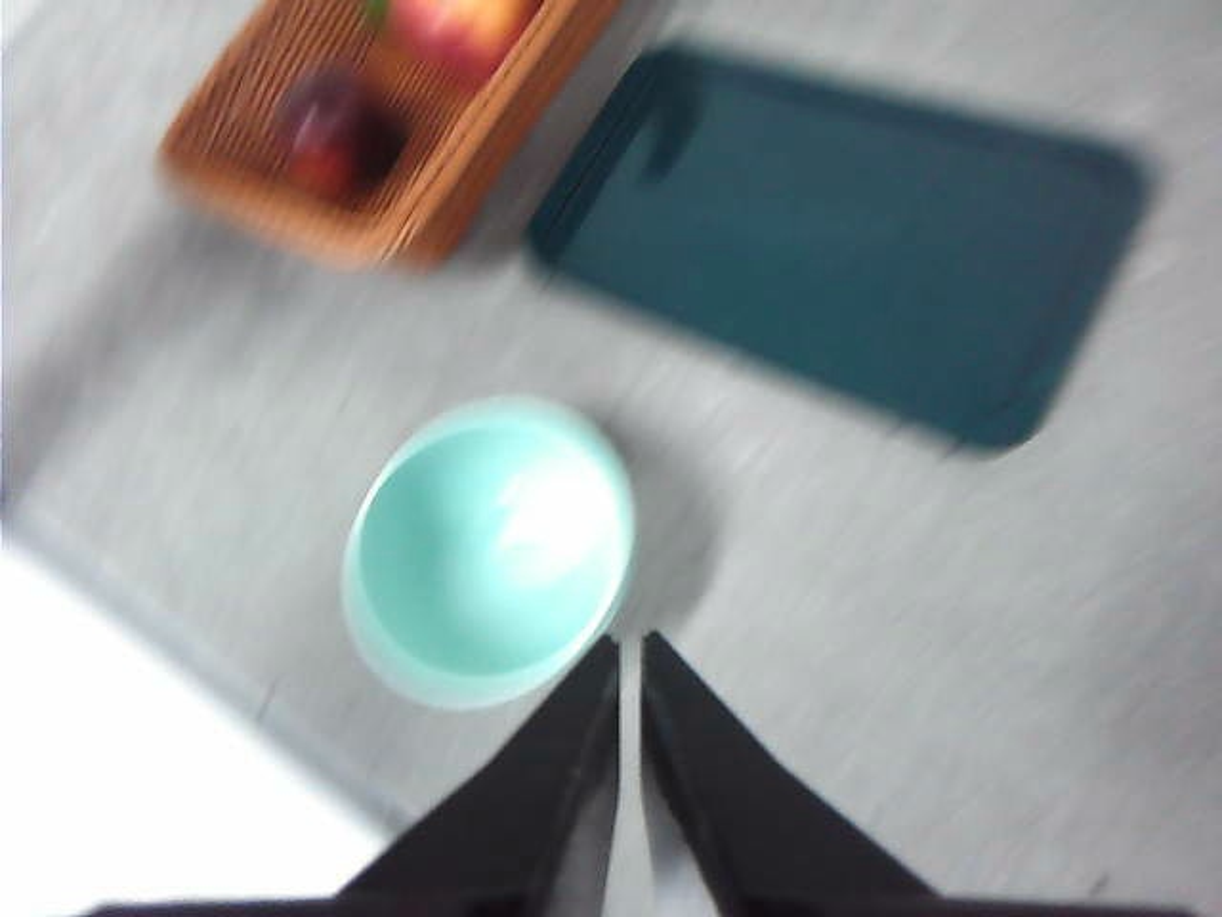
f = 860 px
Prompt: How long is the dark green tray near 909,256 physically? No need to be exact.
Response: approximately 27 centimetres

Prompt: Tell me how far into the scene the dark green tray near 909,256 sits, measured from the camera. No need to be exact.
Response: approximately 39 centimetres

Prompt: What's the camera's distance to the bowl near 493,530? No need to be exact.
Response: approximately 40 centimetres

